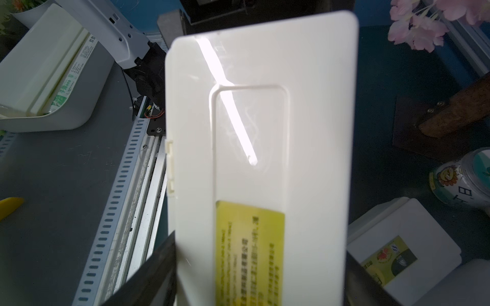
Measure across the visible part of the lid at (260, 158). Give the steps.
Actual span ≈ 7.5 cm
Opposite edges: (167, 158), (350, 158)
Apparent span = 350 - 167 = 183 px
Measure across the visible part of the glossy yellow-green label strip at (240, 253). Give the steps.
Actual span ≈ 2.9 cm
Opposite edges: (215, 253), (283, 255)
Apparent span = √((283 - 215)² + (255 - 253)²) = 68 px
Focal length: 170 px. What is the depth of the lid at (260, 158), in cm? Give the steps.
Distance from the camera = focal length · actual span / apparent span = 170 · 7.5 / 183 = 7.0 cm
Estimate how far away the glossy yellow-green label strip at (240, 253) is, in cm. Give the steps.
Distance from the camera = focal length · actual span / apparent span = 170 · 2.9 / 68 = 7.2 cm
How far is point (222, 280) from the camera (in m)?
0.074
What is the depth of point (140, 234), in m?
0.356
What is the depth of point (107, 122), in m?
0.483
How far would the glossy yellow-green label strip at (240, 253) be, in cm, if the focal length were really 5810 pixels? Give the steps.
Distance from the camera = focal length · actual span / apparent span = 5810 · 2.9 / 68 = 247.8 cm
